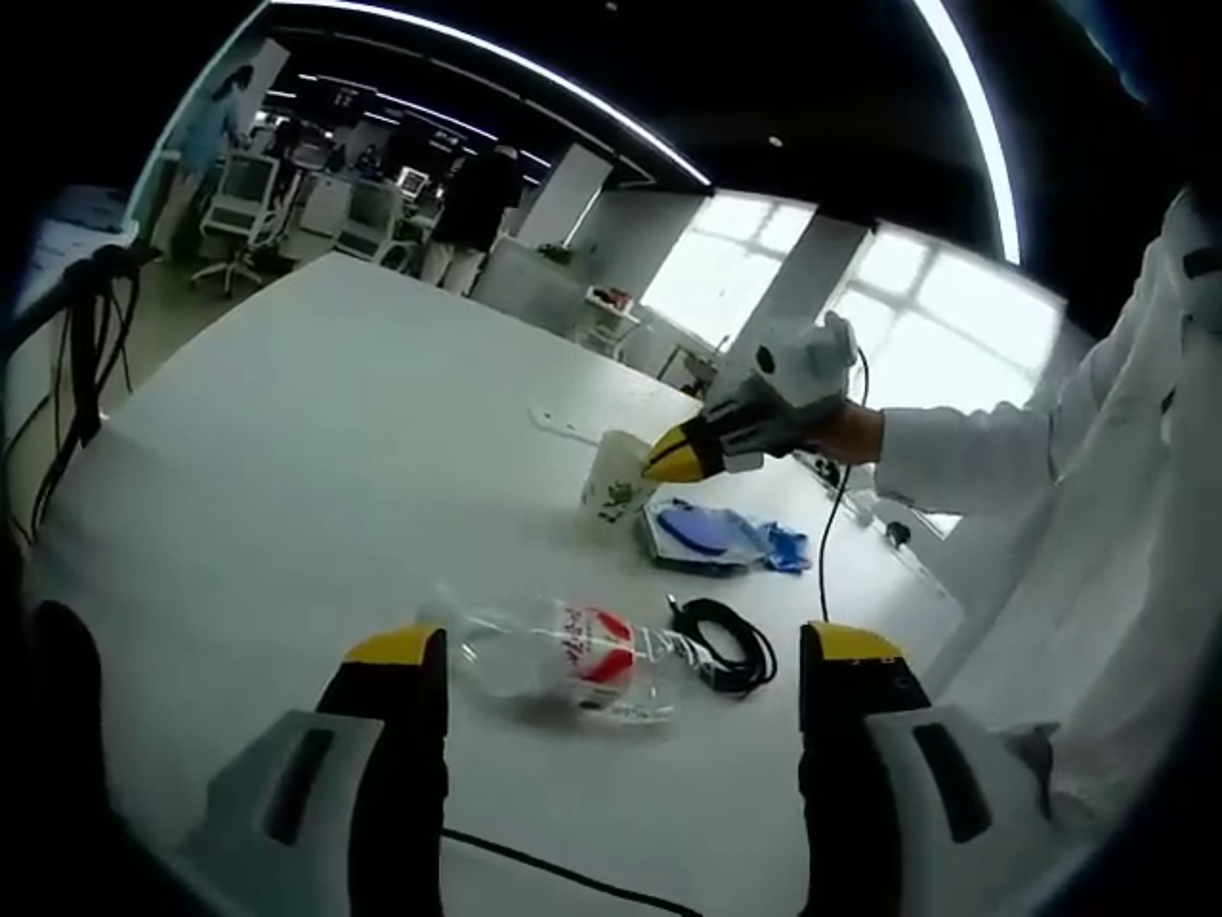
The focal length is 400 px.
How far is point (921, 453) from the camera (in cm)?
28.1
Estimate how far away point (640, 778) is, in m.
0.177
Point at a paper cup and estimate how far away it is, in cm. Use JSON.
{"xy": [617, 491], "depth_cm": 34.6}
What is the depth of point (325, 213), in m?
2.080
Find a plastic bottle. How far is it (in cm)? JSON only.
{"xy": [554, 650], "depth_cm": 17.9}
